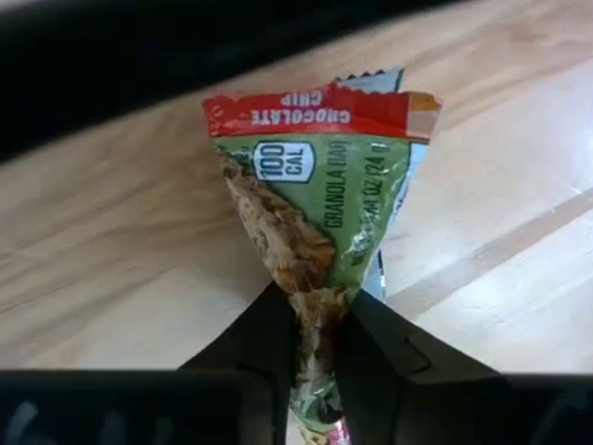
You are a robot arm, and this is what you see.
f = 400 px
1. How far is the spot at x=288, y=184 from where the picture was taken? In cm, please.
7.5 centimeters or so.
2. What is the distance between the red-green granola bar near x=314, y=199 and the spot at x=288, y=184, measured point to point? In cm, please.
About 0.6 centimeters.
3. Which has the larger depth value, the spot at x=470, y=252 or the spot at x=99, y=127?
The spot at x=470, y=252 is farther.
